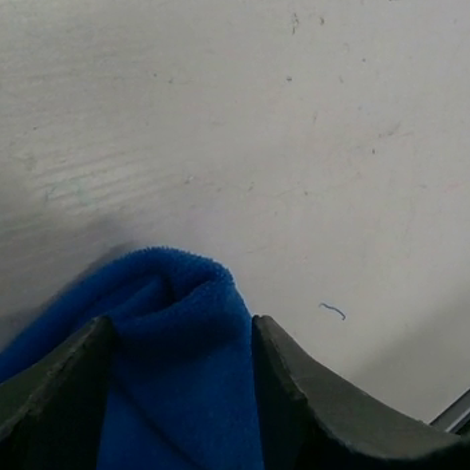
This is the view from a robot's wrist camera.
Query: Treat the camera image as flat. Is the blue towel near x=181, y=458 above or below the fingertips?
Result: Below
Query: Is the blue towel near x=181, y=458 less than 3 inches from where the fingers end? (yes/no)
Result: Yes
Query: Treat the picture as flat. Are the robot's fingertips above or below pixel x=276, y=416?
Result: Above
